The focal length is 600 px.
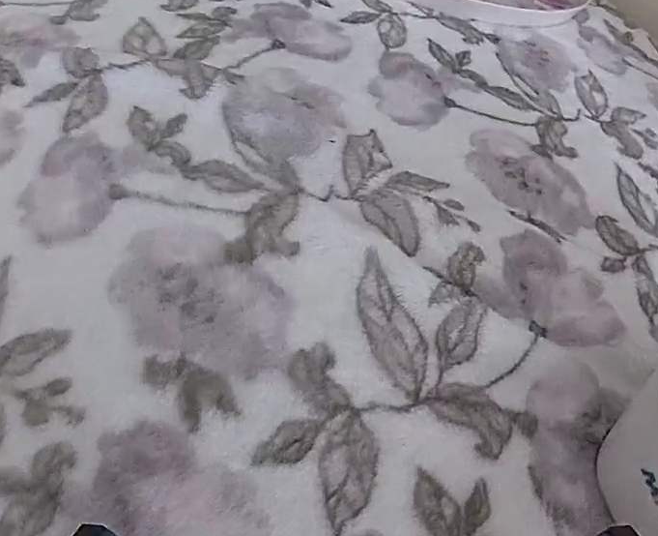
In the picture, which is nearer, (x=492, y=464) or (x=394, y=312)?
(x=492, y=464)

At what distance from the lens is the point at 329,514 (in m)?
0.19

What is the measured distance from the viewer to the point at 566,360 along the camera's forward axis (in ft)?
0.79

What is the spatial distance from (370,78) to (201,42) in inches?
3.86

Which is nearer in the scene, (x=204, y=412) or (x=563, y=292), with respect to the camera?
(x=204, y=412)

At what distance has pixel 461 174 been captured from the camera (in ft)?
0.96

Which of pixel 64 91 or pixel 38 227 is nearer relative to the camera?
pixel 38 227

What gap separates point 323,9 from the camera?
0.36 metres

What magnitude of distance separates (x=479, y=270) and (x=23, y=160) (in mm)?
217

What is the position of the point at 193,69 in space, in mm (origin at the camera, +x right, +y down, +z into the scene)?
(-71, -107, 299)

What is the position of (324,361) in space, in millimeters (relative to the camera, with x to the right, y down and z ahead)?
(-2, 35, 222)

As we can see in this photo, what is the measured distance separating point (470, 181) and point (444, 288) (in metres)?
0.07

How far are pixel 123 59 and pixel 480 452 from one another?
0.873ft

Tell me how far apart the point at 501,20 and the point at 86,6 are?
278mm

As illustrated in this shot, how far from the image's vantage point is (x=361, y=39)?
345mm

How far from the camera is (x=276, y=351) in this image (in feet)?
0.72

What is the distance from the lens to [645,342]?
0.836 ft

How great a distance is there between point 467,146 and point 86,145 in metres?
0.19

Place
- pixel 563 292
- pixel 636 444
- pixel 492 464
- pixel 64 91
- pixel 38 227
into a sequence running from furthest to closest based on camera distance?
pixel 64 91 → pixel 563 292 → pixel 38 227 → pixel 492 464 → pixel 636 444

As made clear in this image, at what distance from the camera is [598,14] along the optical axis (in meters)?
0.45

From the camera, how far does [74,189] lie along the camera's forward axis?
248mm

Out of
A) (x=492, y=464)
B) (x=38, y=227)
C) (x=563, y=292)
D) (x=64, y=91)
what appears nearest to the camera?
(x=492, y=464)

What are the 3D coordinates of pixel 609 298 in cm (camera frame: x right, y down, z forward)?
(13.5, 1.1, 26.4)
